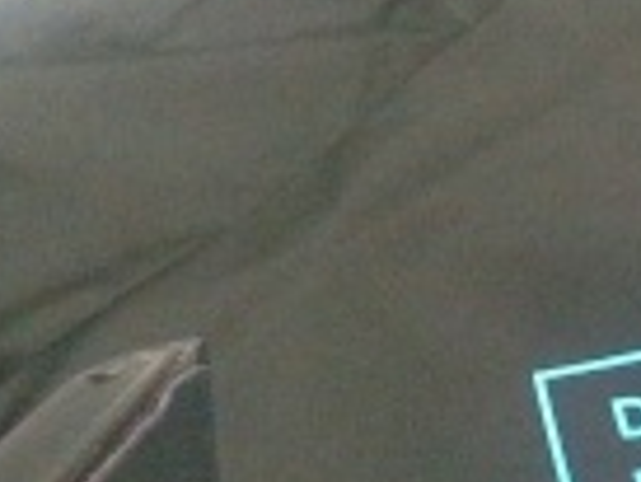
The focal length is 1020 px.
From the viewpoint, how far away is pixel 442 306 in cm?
20.9

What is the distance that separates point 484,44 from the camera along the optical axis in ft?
0.846

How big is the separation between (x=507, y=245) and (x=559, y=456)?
0.053 m

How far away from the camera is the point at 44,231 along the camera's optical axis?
26.1 centimetres

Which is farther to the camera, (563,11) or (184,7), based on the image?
(184,7)

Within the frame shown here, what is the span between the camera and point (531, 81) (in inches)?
9.61

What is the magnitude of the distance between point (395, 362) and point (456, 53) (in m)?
0.092

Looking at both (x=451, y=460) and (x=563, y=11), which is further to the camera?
(x=563, y=11)

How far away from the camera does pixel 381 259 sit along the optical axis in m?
0.222

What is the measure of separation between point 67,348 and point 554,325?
0.110m

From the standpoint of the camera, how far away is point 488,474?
18.0 cm

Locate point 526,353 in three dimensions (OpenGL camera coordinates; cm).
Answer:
(4.0, -2.2, -19.4)

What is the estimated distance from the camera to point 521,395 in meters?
0.188

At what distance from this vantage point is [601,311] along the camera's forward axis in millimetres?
195

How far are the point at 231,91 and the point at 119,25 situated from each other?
2.21 inches

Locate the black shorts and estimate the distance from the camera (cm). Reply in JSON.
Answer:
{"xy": [446, 367], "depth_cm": 19.8}

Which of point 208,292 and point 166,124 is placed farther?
point 166,124

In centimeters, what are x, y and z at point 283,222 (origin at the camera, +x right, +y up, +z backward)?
(-0.8, 0.4, -24.1)
